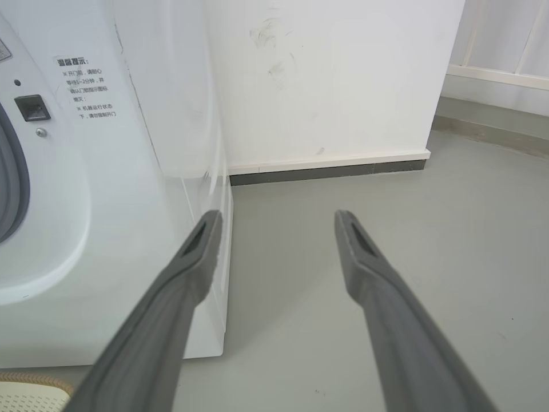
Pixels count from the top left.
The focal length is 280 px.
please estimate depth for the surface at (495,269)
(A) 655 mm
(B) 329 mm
A
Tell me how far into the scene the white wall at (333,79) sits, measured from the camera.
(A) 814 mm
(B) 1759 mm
A
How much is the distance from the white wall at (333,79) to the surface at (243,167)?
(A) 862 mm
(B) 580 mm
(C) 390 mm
C
